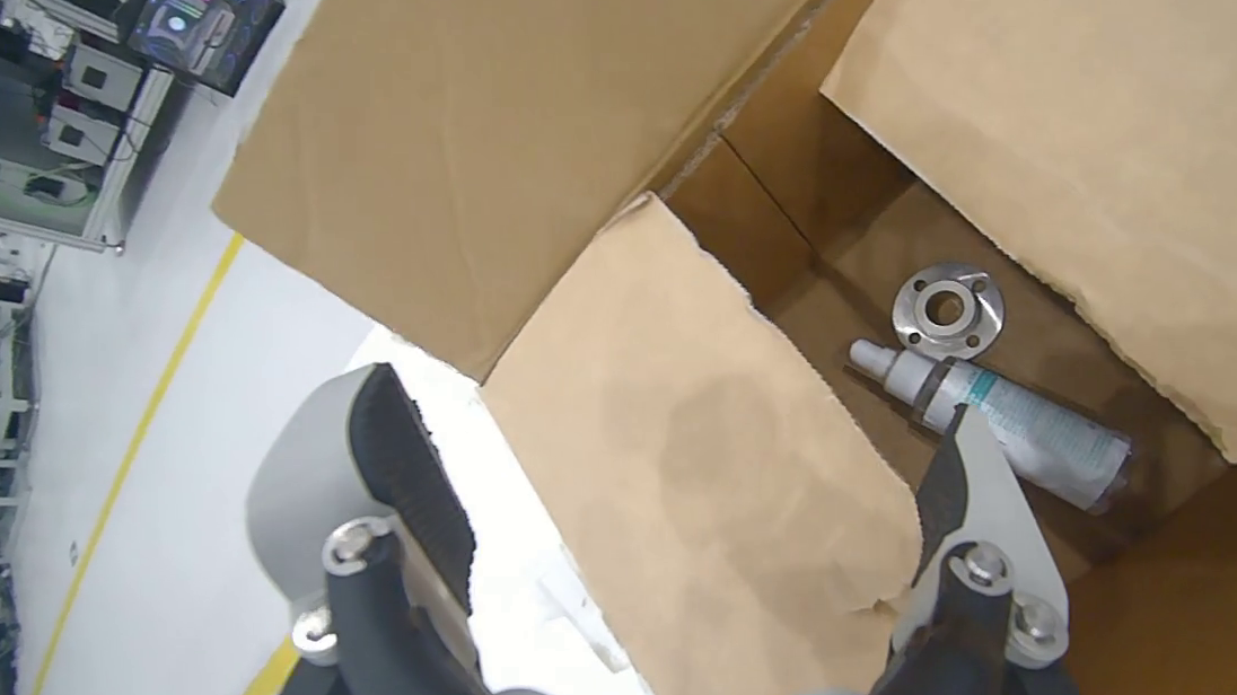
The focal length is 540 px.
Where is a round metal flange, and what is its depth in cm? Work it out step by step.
Position in the image: (948, 309)
Endpoints: (893, 311), (1003, 311)
Apparent size = 1003 - 893 = 110 px
Physical size ≈ 5.6 cm
Distance = focal length × physical size / apparent size = 540 × 5.6 / 110 = 27.5 cm
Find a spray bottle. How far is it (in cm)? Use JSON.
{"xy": [1053, 446], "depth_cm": 24.4}
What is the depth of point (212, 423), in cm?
189.2
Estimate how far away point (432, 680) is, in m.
0.07
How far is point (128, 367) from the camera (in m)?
2.31
